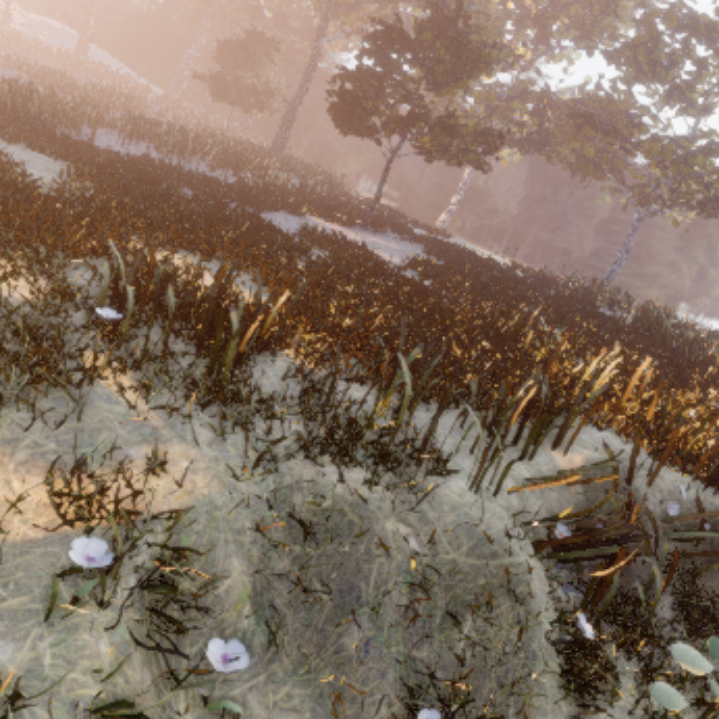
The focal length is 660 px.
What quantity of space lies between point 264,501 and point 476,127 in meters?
22.0

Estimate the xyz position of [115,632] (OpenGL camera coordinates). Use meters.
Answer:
(-1.43, -1.57, -3.88)

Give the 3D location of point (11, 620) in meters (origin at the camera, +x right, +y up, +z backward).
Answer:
(-1.91, -1.41, -3.60)

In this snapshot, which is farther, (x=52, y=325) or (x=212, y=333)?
(x=212, y=333)

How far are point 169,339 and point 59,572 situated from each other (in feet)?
13.1

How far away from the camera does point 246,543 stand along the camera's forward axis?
5622mm

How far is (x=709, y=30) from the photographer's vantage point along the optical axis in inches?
1295

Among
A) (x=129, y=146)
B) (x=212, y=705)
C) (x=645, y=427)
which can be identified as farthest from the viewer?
(x=129, y=146)

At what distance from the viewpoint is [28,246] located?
8.99 metres

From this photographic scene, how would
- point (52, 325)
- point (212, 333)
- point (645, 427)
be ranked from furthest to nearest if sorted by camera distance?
point (645, 427) → point (212, 333) → point (52, 325)

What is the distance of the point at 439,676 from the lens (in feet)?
20.0

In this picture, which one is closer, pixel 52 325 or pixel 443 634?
pixel 443 634

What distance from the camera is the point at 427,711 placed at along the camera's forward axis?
5.37 m

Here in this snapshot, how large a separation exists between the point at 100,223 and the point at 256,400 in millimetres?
5862

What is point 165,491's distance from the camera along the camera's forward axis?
5244mm

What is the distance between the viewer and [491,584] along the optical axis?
646 cm

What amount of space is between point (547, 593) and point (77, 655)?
14.0ft

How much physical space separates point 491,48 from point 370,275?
1355 cm

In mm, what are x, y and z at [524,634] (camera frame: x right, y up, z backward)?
(1398, -2365, -6181)

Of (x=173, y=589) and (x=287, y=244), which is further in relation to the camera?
(x=287, y=244)

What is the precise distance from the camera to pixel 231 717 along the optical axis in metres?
5.03

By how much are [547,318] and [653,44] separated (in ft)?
80.8

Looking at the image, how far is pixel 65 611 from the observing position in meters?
3.77
